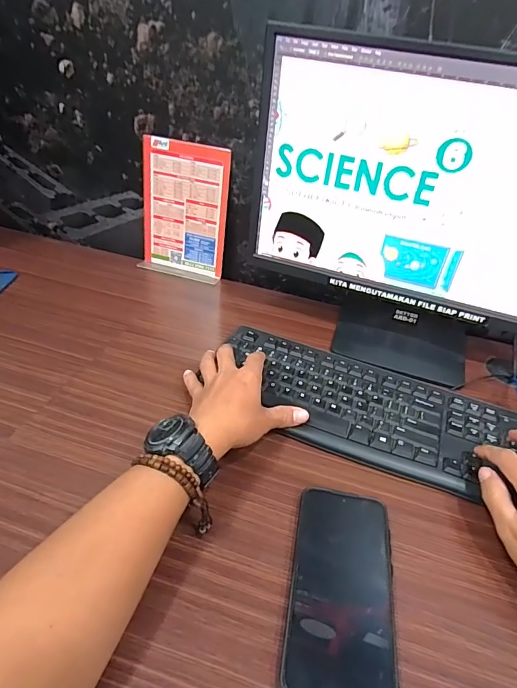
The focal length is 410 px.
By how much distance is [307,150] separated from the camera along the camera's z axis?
516 millimetres

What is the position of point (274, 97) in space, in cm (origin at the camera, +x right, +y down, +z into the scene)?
(2.0, -29.8, 49.7)

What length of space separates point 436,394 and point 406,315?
0.160 m

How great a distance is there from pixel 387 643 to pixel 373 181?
1.550 ft

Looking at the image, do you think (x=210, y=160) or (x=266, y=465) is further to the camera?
(x=210, y=160)

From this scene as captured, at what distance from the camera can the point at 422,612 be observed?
316 mm

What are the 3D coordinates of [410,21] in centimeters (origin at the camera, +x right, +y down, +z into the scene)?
(18.6, -39.3, 49.8)

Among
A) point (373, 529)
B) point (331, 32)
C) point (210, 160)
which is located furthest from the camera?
point (210, 160)

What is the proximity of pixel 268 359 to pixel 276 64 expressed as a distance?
1.142ft

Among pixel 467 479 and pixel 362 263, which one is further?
pixel 362 263

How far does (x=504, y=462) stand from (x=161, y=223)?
2.056ft

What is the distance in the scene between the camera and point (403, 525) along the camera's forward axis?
375mm

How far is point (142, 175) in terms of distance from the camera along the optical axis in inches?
27.80

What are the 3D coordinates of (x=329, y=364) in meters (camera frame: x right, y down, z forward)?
(0.093, 0.027, 0.531)

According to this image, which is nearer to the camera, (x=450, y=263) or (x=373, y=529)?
(x=373, y=529)

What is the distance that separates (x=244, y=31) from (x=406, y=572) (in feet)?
2.197

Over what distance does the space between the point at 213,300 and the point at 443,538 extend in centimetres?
48.7

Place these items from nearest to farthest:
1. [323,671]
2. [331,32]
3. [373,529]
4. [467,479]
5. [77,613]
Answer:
[77,613]
[323,671]
[373,529]
[467,479]
[331,32]

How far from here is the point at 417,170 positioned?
481mm

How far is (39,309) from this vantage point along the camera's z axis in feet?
2.075

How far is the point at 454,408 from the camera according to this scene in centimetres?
48.0

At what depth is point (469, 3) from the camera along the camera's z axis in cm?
47.2

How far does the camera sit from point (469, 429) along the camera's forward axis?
457mm
